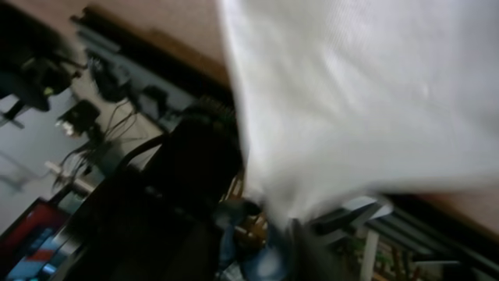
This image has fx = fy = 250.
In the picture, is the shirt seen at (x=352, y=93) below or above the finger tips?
above

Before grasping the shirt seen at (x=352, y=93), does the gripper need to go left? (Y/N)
N

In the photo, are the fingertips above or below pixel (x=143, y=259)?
above

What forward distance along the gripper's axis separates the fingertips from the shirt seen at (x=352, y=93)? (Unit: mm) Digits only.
72

